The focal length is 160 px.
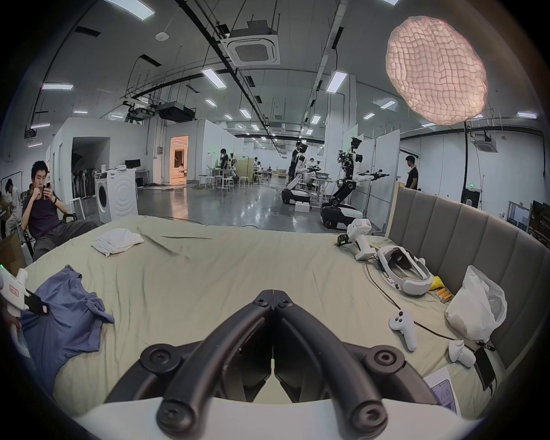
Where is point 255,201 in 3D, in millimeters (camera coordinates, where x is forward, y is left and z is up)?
(4055, 492, 472)

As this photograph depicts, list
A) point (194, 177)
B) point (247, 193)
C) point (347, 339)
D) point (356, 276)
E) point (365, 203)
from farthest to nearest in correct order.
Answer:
point (194, 177), point (247, 193), point (365, 203), point (356, 276), point (347, 339)

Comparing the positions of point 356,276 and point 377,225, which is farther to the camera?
point 377,225

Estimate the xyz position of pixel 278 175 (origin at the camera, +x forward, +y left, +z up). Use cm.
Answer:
(674.7, -15.5, 189.1)

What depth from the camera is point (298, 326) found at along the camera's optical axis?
68 millimetres

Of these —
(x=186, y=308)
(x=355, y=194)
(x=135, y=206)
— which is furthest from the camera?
(x=355, y=194)

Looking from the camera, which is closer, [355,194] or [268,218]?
[268,218]

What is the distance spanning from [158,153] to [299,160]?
6.238 m

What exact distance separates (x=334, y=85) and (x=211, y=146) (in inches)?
213.02

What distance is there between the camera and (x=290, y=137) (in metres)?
6.515

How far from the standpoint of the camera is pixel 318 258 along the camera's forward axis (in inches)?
26.31

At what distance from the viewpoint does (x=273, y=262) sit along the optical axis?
2.009 ft

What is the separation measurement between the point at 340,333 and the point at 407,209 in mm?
815

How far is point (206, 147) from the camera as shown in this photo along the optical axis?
6075 mm

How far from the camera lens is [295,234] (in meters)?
0.912

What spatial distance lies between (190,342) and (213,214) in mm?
2786

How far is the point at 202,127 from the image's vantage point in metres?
5.761

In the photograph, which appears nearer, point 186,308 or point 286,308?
point 286,308

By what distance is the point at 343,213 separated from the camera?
7.804 feet

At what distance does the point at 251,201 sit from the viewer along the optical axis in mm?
4022

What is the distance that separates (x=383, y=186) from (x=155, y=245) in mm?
3146

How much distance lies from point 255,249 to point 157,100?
25.950ft

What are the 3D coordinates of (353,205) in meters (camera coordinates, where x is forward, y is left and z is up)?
(3.869, -2.015, 0.386)
